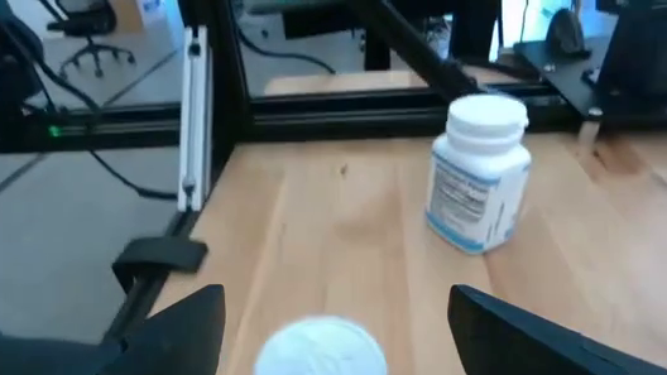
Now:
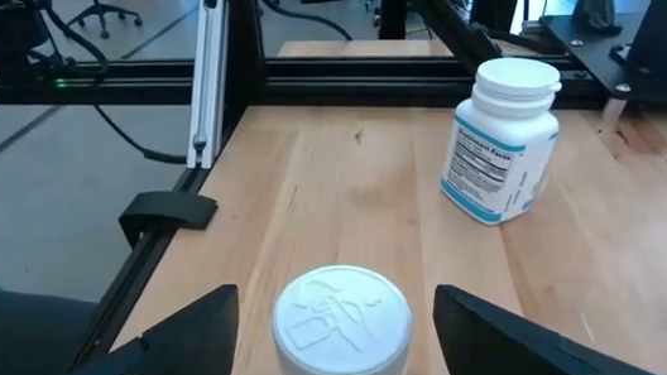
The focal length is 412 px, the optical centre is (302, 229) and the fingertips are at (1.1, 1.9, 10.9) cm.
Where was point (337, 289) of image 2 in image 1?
[317, 343]
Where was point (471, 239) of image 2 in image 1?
[456, 270]
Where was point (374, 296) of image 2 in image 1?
[351, 350]
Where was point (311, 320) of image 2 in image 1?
out of view
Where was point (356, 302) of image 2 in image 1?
[334, 356]
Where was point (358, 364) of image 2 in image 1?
out of view
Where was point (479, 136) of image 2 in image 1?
[455, 171]
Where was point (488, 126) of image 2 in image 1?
[463, 161]
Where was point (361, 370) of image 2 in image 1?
out of view
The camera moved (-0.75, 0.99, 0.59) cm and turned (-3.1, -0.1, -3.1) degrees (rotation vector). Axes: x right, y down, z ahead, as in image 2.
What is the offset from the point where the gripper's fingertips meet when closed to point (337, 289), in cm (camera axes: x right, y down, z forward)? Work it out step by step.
Same point in image 1: (317, 343)
Lens distortion: small
Without the rotation = (317, 343) rotated by (3.1, 0.1, 3.1) degrees = (312, 320)
Disparity in y = 320 - 289 = 31 px
Pixels from centre = 320 - 229 = 91 px
Depth = (focal length * move down - pixels from centre * move ahead) / disparity = (412 * 0.99 - 91 * 0.59) / 31 = (407.88 - 53.69) / 31 = 354.19 / 31 = 11.4 cm
Right of the camera = (x - centre x) * depth / focal length = (337 - 302) * 11.4 / 412 = 1.0 cm
Down from the camera = (y - centre y) * depth / focal length = (289 - 229) * 11.4 / 412 = 1.7 cm
Offset = (right, down, depth) - fingertips = (1.0, 1.7, 11.4) - (1.1, 1.9, 10.9) = (-0.1, -0.2, 0.5) cm
Is that point where the fingertips would close? maybe
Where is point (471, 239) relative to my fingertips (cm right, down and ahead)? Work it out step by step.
Same point in image 1: (456, 270)
Lens distortion: small
Without the rotation = (456, 270) rotated by (3.1, 0.1, 3.1) degrees = (454, 256)
Disparity in x = 454 - 471 = -17 px
Pixels from centre = 454 - 302 = 152 px
Depth = (focal length * move right - pixels from centre * move ahead) / disparity = (412 * (-0.75) - 152 * 0.59) / (-17) = (-309 - 89.68) / (-17) = -398.68 / (-17) = 23.5 cm
Right of the camera = (x - centre x) * depth / focal length = (471 - 302) * 23.5 / 412 = 9.6 cm
Down from the camera = (y - centre y) * depth / focal length = (239 - 229) * 23.5 / 412 = 0.6 cm
Offset = (right, down, depth) - fingertips = (9.6, 0.6, 23.5) - (1.1, 1.9, 10.9) = (8.5, -1.3, 12.6) cm
Is that point where the fingertips would close? no
